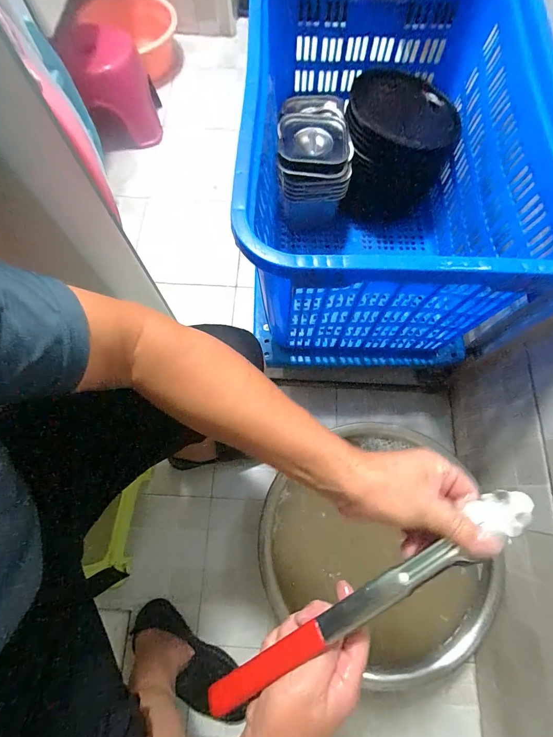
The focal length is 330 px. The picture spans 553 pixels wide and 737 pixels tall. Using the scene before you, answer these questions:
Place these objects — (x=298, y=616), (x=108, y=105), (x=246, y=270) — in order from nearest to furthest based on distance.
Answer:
(x=298, y=616) < (x=246, y=270) < (x=108, y=105)

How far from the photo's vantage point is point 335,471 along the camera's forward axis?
290mm

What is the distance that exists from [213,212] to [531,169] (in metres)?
0.884

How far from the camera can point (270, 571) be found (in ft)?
2.075

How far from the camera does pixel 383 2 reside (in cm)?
68.3

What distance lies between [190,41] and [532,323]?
184.8cm

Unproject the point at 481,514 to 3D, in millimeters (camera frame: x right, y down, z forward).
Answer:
(176, 127, 280)

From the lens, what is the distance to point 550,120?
0.512 metres

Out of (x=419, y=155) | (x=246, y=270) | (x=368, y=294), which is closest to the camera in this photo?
(x=368, y=294)

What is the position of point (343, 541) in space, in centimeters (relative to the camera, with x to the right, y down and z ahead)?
(13.5, 35.6, 66.3)

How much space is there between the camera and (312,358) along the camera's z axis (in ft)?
2.388

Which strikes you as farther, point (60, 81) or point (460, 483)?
point (60, 81)

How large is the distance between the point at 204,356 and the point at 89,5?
193.9 cm

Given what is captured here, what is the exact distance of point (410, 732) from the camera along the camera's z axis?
25.53 inches

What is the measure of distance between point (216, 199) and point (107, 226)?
0.777 metres

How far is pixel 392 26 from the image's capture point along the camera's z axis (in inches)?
27.77

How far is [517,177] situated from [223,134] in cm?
95.7

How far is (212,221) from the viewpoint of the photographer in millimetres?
1168

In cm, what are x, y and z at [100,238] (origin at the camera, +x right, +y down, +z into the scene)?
(-22.0, -16.0, 42.9)

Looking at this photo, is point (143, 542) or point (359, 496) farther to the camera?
point (143, 542)

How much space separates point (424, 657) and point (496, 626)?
153 millimetres

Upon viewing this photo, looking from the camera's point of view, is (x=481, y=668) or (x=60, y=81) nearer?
(x=481, y=668)

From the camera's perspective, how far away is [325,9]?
68.5 cm
